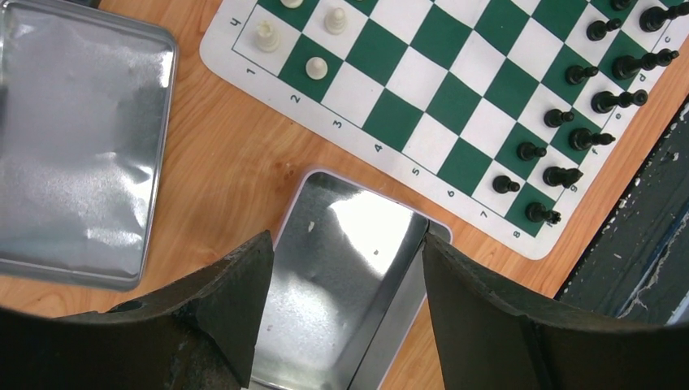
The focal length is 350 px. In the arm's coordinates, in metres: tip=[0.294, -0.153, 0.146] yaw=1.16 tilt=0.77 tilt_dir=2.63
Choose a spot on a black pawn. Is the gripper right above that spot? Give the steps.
Black pawn: pixel (599, 28)
Where the gripper would land: (331, 198)
Offset right in the picture ≈ 0.217 m
Offset up in the picture ≈ 0.140 m
Picture right, in the arm's axes = (cos(yaw), sin(yaw)) = (cos(1.16), sin(1.16)) = (0.399, 0.917)
Picture up, in the arm's axes = (-sin(yaw), cos(yaw)) = (-0.917, 0.399)
Move = offset right · picture right + offset up · picture up = 0.217 · (0.399, 0.917) + 0.140 · (-0.917, 0.399) = (-0.042, 0.255) m
New position = tip + move = (0.294, -0.153) + (-0.042, 0.255) = (0.252, 0.102) m
Length of the move = √((-0.042)² + 0.255²) = 0.258 m
Lined up (within 0.02 m)? 0.258 ≥ 0.02, so no
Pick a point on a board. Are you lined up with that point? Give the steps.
Board: pixel (439, 89)
Where the gripper would land: (331, 198)
Offset right in the picture ≈ 0.085 m
Offset up in the picture ≈ 0.087 m
Picture right, in the arm's axes = (cos(yaw), sin(yaw)) = (cos(1.16), sin(1.16)) = (0.399, 0.917)
Picture up, in the arm's axes = (-sin(yaw), cos(yaw)) = (-0.917, 0.399)
Move = offset right · picture right + offset up · picture up = 0.085 · (0.399, 0.917) + 0.087 · (-0.917, 0.399) = (-0.046, 0.113) m
New position = tip + move = (0.294, -0.153) + (-0.046, 0.113) = (0.248, -0.040) m
Length of the move = √((-0.046)² + 0.113²) = 0.122 m
Lined up (within 0.02 m)? 0.122 ≥ 0.02, so no
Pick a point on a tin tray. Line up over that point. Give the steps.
Tin tray: pixel (89, 60)
Where the gripper would land: (331, 198)
Offset right in the picture ≈ -0.169 m
Offset up in the picture ≈ 0.099 m
Picture right, in the arm's axes = (cos(yaw), sin(yaw)) = (cos(1.16), sin(1.16)) = (0.399, 0.917)
Picture up, in the arm's axes = (-sin(yaw), cos(yaw)) = (-0.917, 0.399)
Move = offset right · picture right + offset up · picture up = -0.169 · (0.399, 0.917) + 0.099 · (-0.917, 0.399) = (-0.158, -0.115) m
New position = tip + move = (0.294, -0.153) + (-0.158, -0.115) = (0.136, -0.268) m
Length of the move = √((-0.158)² + (-0.115)²) = 0.195 m
Lined up to begin with (within 0.02 m)? 0.195 ≥ 0.02, so no
